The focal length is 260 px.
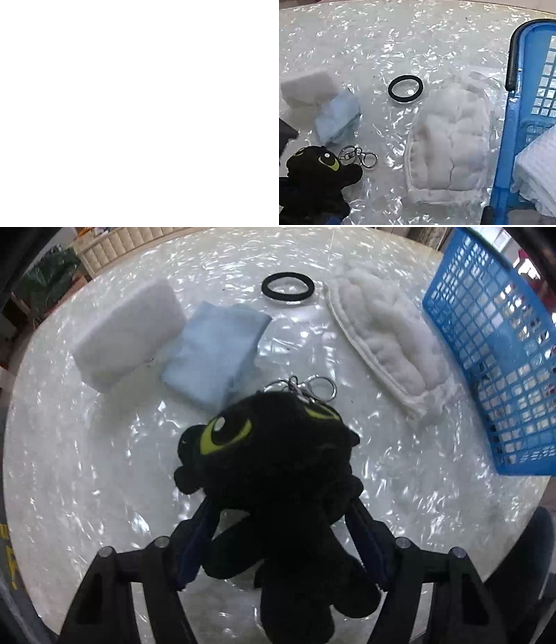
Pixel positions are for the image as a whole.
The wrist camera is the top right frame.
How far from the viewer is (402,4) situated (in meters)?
0.49

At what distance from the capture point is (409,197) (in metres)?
0.27

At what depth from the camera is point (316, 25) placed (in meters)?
0.51

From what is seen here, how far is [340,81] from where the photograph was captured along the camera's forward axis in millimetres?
394

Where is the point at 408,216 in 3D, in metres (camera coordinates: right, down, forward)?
(-0.011, 0.110, 0.257)

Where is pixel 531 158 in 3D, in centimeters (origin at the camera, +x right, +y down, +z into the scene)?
(9.6, 3.8, 19.9)

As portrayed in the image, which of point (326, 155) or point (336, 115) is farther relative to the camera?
point (336, 115)

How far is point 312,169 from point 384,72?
189 millimetres

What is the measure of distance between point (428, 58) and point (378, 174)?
191 millimetres

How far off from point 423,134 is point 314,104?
18.9 cm

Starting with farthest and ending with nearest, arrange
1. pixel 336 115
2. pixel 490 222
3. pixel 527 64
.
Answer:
pixel 336 115 > pixel 527 64 > pixel 490 222

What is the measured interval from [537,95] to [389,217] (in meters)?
0.21

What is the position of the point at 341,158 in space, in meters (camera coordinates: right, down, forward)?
(-0.098, 0.056, 0.313)

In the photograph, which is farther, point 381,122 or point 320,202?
point 381,122

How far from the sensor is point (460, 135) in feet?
0.90

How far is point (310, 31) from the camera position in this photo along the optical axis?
50.6 centimetres

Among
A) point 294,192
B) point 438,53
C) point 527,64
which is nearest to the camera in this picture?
point 527,64

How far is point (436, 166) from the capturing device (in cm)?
26.0

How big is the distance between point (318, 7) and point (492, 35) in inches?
16.67

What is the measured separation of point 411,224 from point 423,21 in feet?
1.12

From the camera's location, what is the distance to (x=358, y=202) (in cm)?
27.6

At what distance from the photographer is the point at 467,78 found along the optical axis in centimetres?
34.7

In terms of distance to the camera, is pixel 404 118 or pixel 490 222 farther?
pixel 404 118
